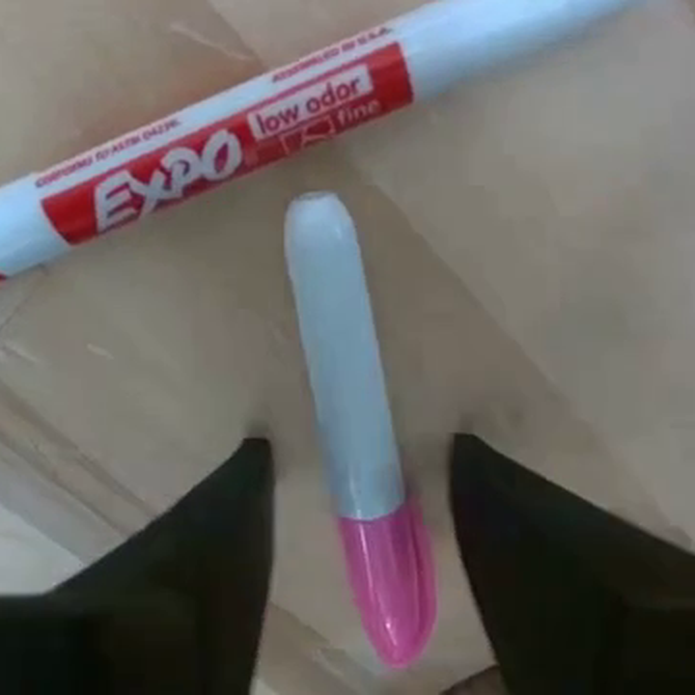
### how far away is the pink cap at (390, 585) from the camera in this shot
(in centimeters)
approximately 11 cm

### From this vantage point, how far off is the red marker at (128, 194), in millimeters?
approximately 78 mm

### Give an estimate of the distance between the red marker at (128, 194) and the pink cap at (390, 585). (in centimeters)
approximately 8 cm

